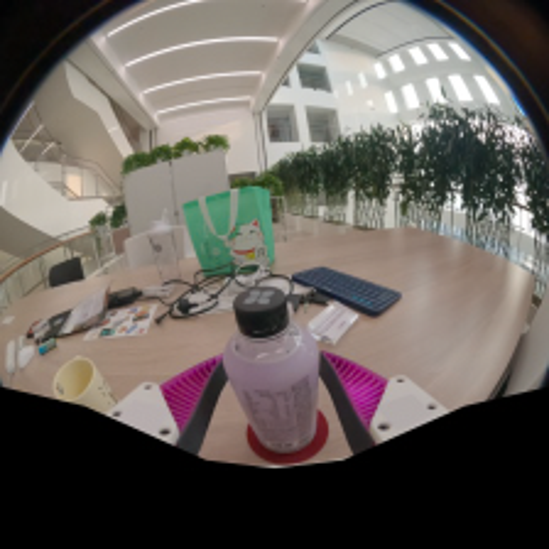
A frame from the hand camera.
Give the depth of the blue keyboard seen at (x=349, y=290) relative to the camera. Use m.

The blue keyboard seen at (x=349, y=290) sits about 0.468 meters away.

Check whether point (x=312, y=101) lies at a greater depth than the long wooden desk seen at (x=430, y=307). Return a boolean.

True

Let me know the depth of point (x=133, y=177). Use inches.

Close to 92.6 inches.

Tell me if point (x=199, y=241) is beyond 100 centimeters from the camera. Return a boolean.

False

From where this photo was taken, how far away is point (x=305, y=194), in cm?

417.9 centimeters from the camera.

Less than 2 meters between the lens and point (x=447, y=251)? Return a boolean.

True

